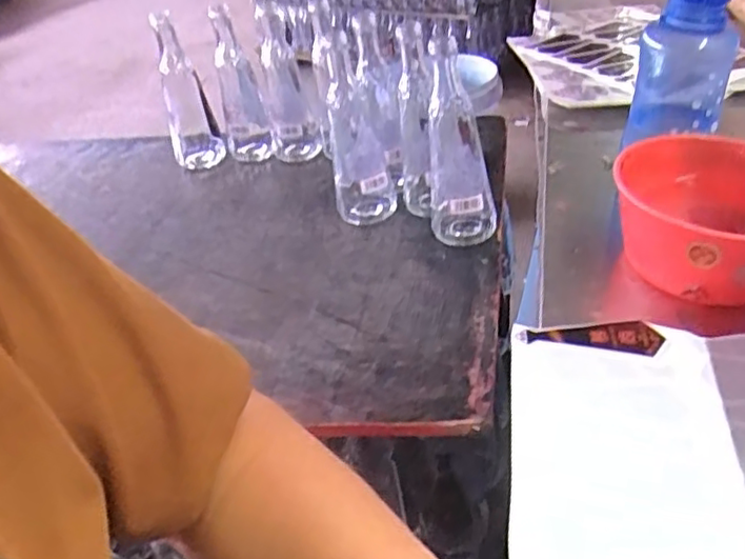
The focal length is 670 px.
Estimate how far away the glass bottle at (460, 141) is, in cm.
68.2
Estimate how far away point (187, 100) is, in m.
0.88
